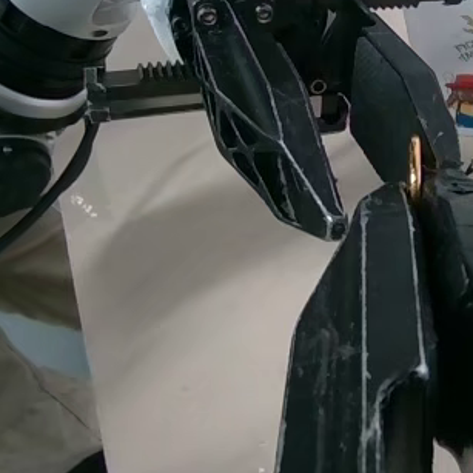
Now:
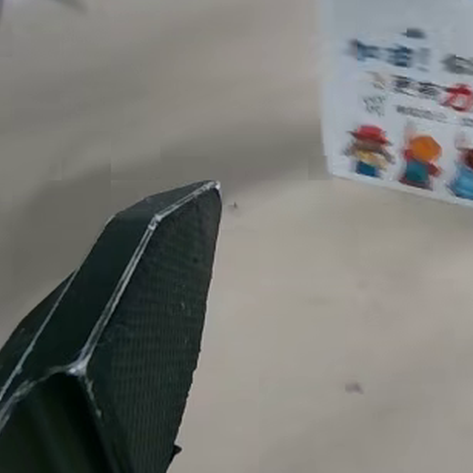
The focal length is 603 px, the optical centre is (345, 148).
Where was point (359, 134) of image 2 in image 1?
[455, 85]
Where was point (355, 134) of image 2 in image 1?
[450, 86]
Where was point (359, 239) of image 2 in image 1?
hidden
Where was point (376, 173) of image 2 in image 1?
out of view
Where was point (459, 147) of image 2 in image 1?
out of view
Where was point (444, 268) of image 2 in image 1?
out of view
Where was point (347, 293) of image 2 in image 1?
hidden
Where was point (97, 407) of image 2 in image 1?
on the gripper
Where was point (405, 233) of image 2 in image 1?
out of view
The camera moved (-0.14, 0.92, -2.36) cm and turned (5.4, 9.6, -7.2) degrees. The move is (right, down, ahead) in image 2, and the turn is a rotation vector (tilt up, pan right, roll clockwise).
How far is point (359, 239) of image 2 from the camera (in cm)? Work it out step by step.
Same point in image 1: hidden, so can't triangulate
Depth ≈ 36.1 cm
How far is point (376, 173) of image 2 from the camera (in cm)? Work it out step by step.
Same point in image 1: out of view, so can't triangulate
Depth ≈ 38.0 cm
